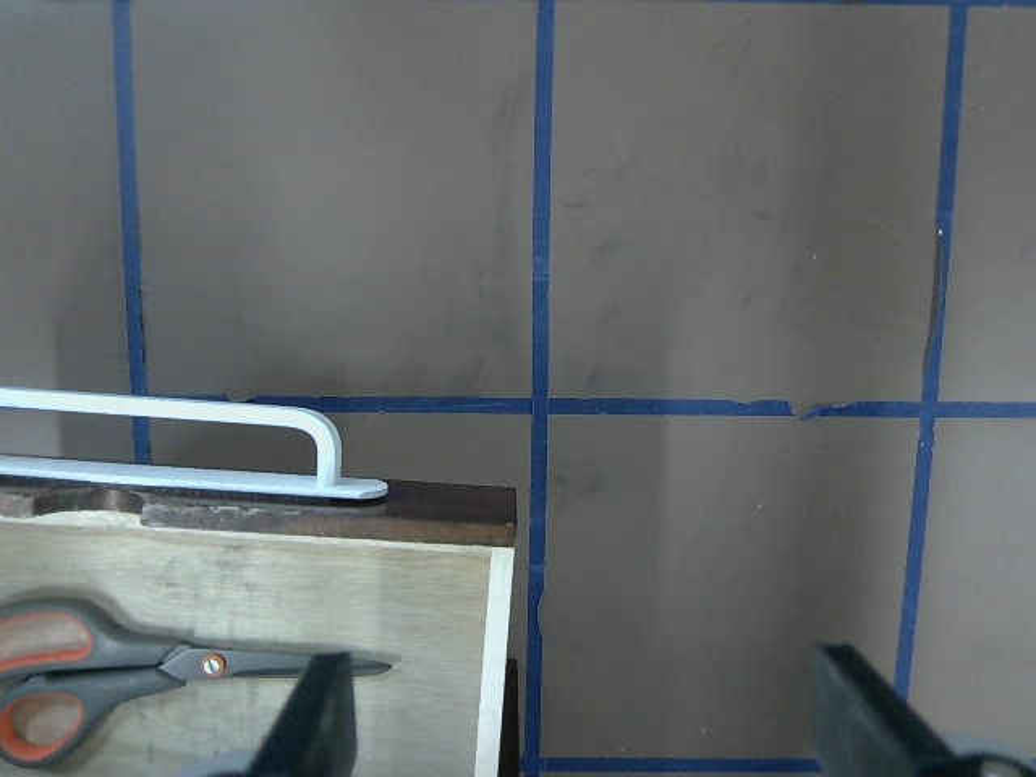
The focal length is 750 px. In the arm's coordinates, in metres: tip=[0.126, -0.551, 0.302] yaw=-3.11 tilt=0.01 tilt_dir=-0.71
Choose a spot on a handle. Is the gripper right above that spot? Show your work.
Handle: pixel (329, 484)
Where the gripper would land: (546, 441)
Gap right in the image ≈ -0.092 m
Gap up in the image ≈ 0.010 m (measured parallel to the ground, though from here the point appears below the landing spot)
Image right, in the arm's axes = (cos(yaw), sin(yaw)) = (cos(-3.11), sin(-3.11)) = (-1.000, -0.032)
Image up, in the arm's axes = (-sin(yaw), cos(yaw)) = (0.032, -1.000)
Move = gap right · image right + gap up · image up = -0.092 · (-1.000, -0.032) + 0.010 · (0.032, -1.000) = (0.092, -0.007) m
Goal = tip + move = (0.126, -0.551) + (0.092, -0.007) = (0.218, -0.558) m
Distance to move = √(0.092² + (-0.007)²) = 0.092 m
Lined up (within 0.02 m)? 0.092 ≥ 0.02, so no
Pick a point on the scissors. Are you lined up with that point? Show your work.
Scissors: pixel (81, 664)
Where the gripper would land: (546, 441)
Gap right in the image ≈ -0.216 m
Gap up in the image ≈ -0.078 m
Image right, in the arm's axes = (cos(yaw), sin(yaw)) = (cos(-3.11), sin(-3.11)) = (-1.000, -0.032)
Image up, in the arm's axes = (-sin(yaw), cos(yaw)) = (0.032, -1.000)
Move = gap right · image right + gap up · image up = -0.216 · (-1.000, -0.032) + (-0.078) · (0.032, -1.000) = (0.214, 0.085) m
Goal = tip + move = (0.126, -0.551) + (0.214, 0.085) = (0.340, -0.466) m
Distance to move = √(0.214² + 0.085²) = 0.230 m
Lined up (within 0.02 m)? 0.230 ≥ 0.02, so no
